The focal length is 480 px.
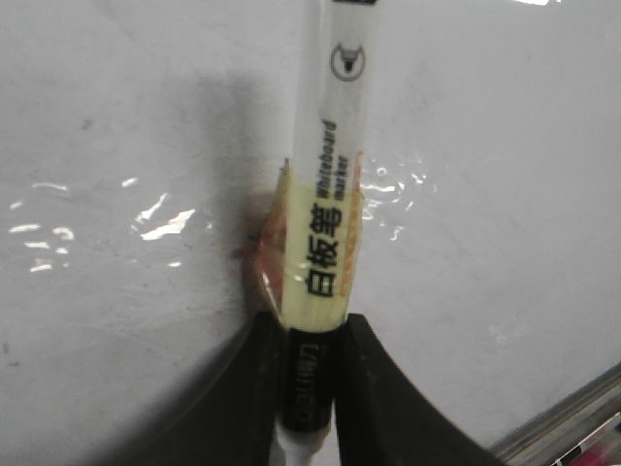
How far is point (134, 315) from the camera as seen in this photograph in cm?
10.2

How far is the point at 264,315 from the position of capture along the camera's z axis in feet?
0.364

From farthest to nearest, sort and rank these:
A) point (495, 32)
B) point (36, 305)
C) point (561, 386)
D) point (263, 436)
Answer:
point (561, 386) > point (495, 32) > point (36, 305) > point (263, 436)

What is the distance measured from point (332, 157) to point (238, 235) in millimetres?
40

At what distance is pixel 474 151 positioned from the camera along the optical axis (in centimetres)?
15.9

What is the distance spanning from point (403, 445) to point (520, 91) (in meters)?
0.141

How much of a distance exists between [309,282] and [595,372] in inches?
7.43

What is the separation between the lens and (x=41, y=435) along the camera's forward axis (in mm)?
95

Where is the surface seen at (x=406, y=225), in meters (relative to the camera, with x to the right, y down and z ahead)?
(0.029, 0.004, 0.144)

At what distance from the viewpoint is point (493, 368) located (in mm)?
175

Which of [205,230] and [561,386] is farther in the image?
[561,386]

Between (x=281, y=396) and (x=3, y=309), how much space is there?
0.055m

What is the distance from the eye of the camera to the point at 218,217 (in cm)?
11.1

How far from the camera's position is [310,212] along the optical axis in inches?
3.47

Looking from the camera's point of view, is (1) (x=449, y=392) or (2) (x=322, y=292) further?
(1) (x=449, y=392)

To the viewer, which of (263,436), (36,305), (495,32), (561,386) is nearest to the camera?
(263,436)

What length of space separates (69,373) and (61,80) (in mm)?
58

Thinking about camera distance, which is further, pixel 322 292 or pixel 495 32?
pixel 495 32

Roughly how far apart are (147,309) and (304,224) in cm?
4.1

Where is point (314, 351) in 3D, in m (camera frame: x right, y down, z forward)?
(0.001, 0.027, 0.095)

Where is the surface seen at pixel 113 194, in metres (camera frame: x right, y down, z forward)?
(-0.041, -0.004, 0.099)

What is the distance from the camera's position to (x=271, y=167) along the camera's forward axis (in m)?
0.117

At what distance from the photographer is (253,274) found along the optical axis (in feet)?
0.382
